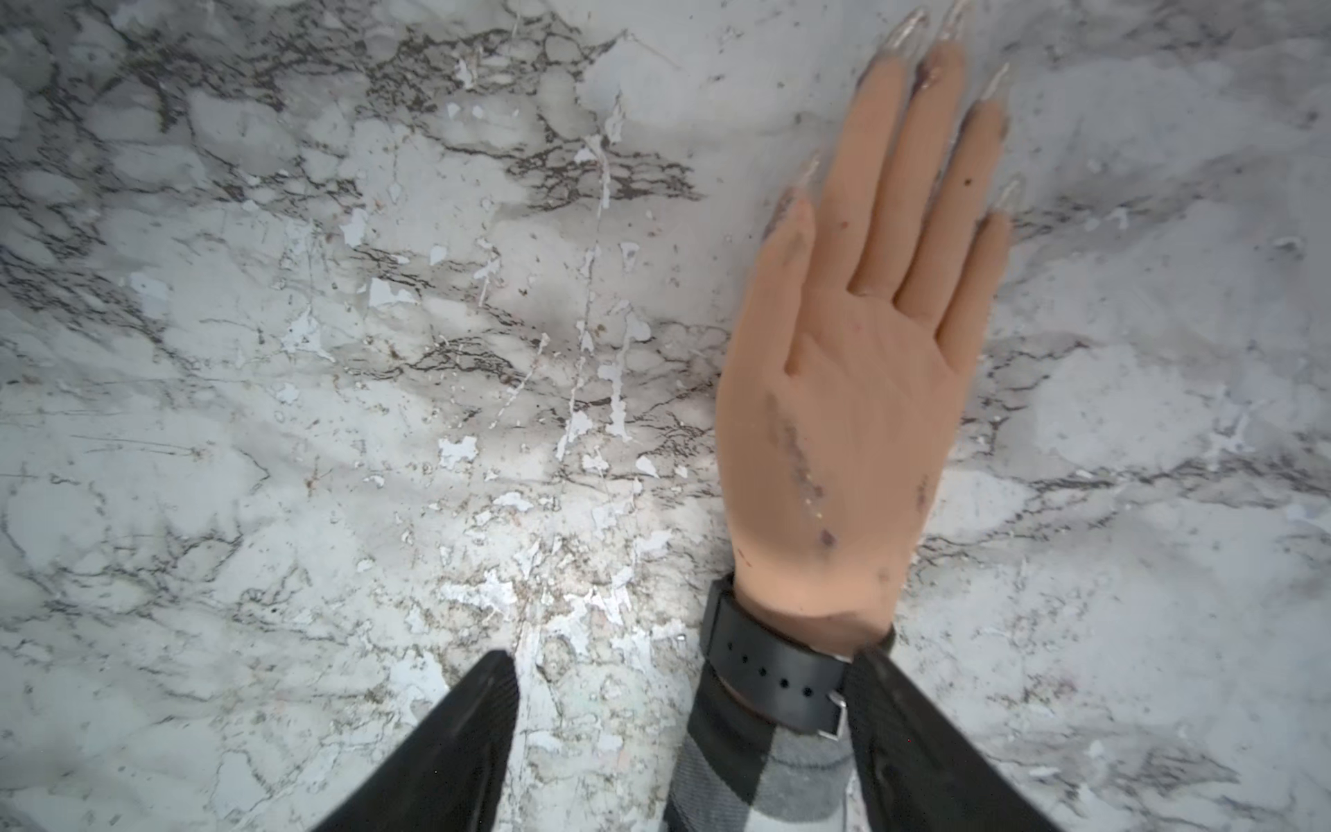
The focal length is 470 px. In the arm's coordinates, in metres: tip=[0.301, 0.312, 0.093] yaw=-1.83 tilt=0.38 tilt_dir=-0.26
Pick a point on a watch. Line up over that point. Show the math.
Watch: pixel (787, 680)
Spot straight below the gripper: (672, 532)
Error right in the picture: about 0.034 m
Error up in the picture: about -0.024 m
Picture right, in the arm's axes = (cos(yaw), sin(yaw)) = (cos(-1.83), sin(-1.83)) = (-0.256, -0.967)
Picture up, in the arm's axes = (-sin(yaw), cos(yaw)) = (0.967, -0.256)
Move = error right * picture right + error up * picture up = 0.034 * (-0.256, -0.967) + (-0.024) * (0.967, -0.256) = (-0.032, -0.027) m
Target = tip + move = (0.301, 0.312) + (-0.032, -0.027) = (0.269, 0.285) m
Distance to move = sqrt((-0.032)^2 + (-0.027)^2) = 0.042 m
Lined up before moving (within 0.02 m)? 0.042 >= 0.02, so no
